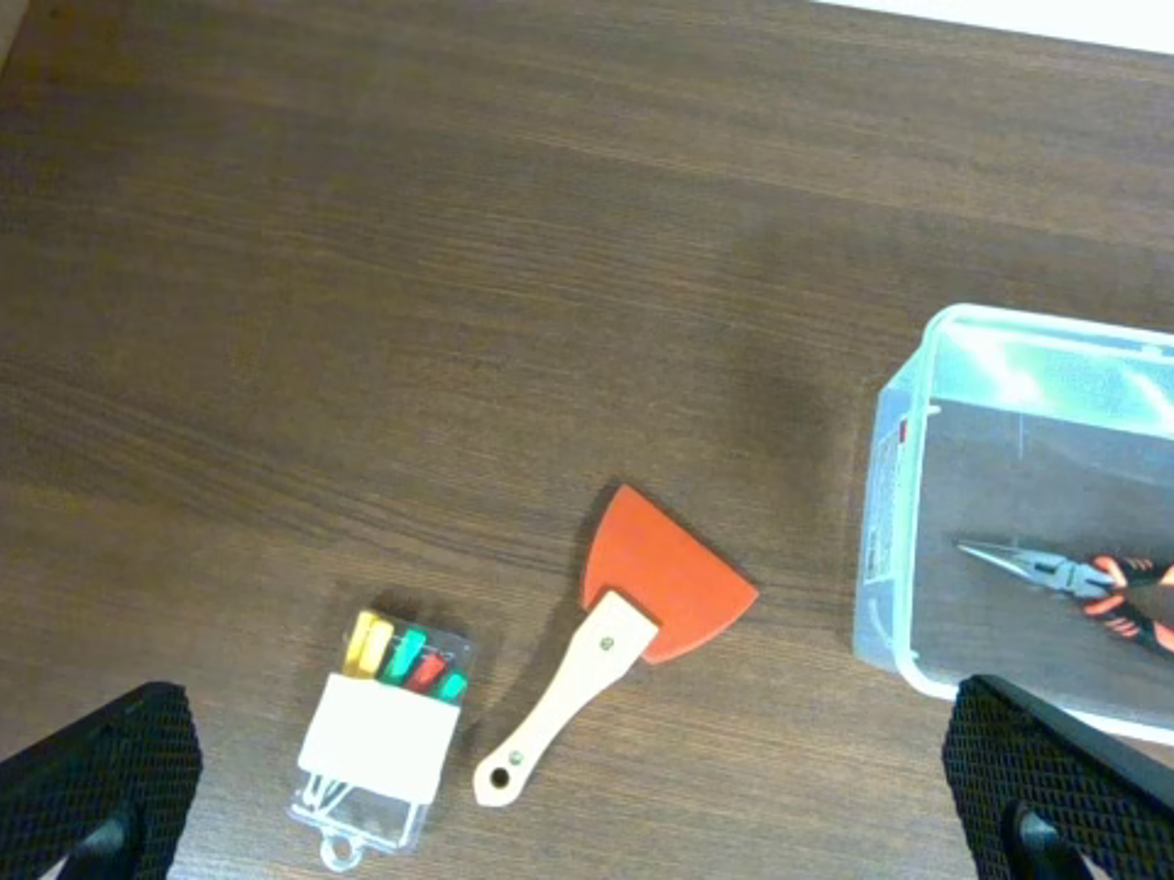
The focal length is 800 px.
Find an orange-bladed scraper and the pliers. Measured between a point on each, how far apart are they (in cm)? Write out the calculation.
Orange-bladed scraper: at (664, 595), depth ≈ 43.9 cm
Pliers: at (1099, 578), depth ≈ 43.9 cm
Difference in the image plane ≈ 24.4 cm
Depth difference = 43.9 − 43.9 = 0.0 cm
Distance = √(difference in the image plane² + depth difference²) = √(24.4² + 0.0²) = 24.4 cm
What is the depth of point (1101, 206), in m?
0.504
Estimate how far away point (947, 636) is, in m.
0.440
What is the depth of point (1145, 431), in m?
0.459
